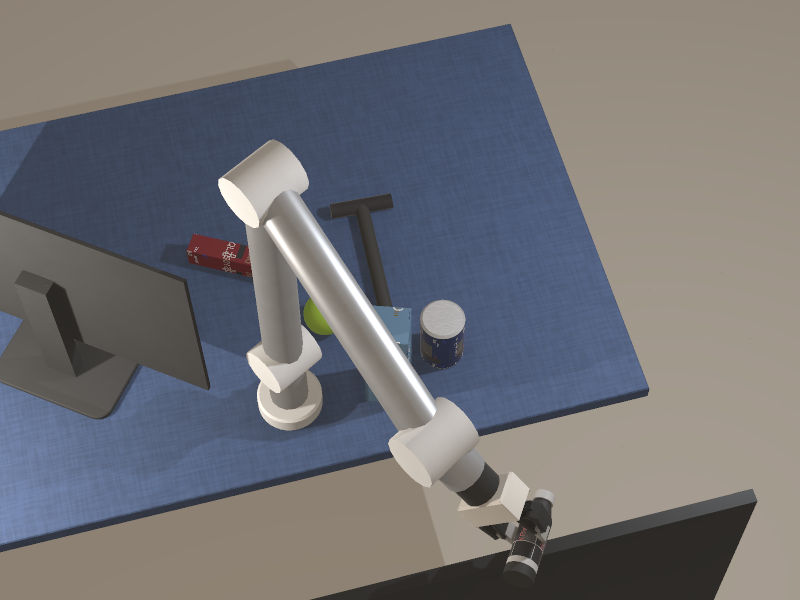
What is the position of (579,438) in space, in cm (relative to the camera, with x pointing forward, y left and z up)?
(375.9, -40.4, -31.2)

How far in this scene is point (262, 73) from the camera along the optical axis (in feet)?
14.07

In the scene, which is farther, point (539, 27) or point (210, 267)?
point (539, 27)

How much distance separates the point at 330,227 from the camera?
2943 millimetres

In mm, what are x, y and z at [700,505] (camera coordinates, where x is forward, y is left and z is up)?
(2372, -427, -292)

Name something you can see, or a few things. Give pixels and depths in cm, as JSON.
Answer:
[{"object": "bottle", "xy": [527, 549], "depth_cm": 225.6}, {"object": "monitor", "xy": [89, 320], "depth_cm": 263.2}]

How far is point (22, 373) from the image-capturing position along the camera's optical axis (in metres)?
2.79

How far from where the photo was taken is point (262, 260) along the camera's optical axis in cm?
232.0

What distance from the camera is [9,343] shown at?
110.93 inches

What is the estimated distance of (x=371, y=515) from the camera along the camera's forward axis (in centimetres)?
366.8

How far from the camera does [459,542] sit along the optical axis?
3634 millimetres

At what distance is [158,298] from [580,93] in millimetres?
2034

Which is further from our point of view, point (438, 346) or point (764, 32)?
point (764, 32)

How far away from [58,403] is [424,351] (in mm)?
612

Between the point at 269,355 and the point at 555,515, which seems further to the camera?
the point at 555,515

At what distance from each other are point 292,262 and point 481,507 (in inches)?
16.23

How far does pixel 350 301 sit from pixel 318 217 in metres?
0.80

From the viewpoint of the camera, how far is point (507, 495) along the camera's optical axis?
7.256 ft
